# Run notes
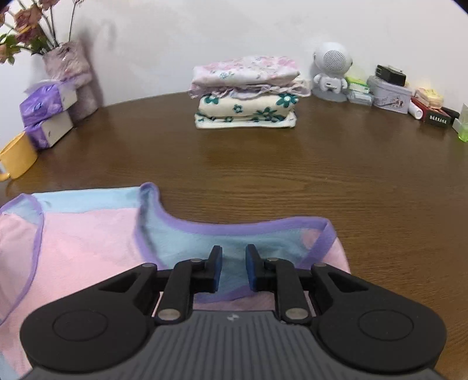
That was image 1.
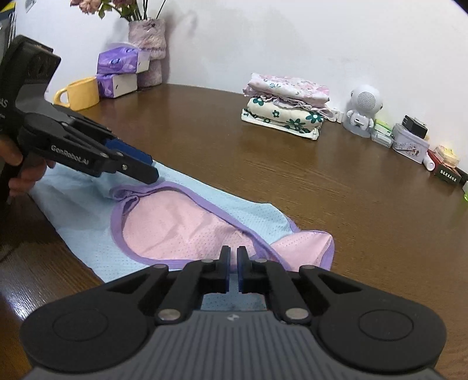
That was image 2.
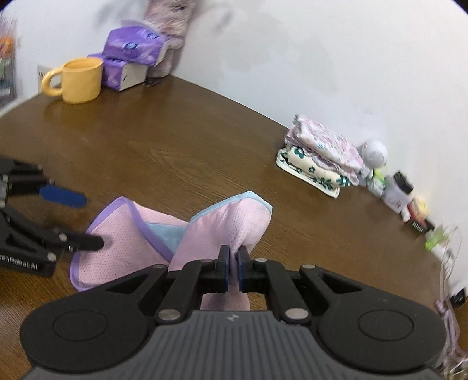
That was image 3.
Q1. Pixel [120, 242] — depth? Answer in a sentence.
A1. In this image, the depth of pixel [120, 242] is roughly 21.7 cm.

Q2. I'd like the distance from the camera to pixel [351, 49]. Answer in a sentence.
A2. Measured from the camera, pixel [351, 49] is 40.8 cm away.

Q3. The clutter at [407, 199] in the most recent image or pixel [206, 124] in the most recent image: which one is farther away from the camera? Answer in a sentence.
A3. Between pixel [206, 124] in the most recent image and the clutter at [407, 199] in the most recent image, the one that lies farther from the camera is the clutter at [407, 199] in the most recent image.

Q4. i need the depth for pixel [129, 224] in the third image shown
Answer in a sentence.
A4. Looking through the camera, pixel [129, 224] in the third image shown is about 23.5 cm away.

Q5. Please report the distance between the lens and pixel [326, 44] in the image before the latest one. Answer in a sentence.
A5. From the lens, pixel [326, 44] in the image before the latest one is about 43.4 cm away.

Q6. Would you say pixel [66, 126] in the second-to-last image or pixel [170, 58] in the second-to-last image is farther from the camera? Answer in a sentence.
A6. Seen from the camera, of pixel [66, 126] in the second-to-last image and pixel [170, 58] in the second-to-last image the further one is pixel [170, 58] in the second-to-last image.

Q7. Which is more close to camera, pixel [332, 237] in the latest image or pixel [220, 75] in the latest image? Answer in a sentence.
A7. Of pixel [332, 237] in the latest image and pixel [220, 75] in the latest image, the one in front from the camera's view is pixel [332, 237] in the latest image.

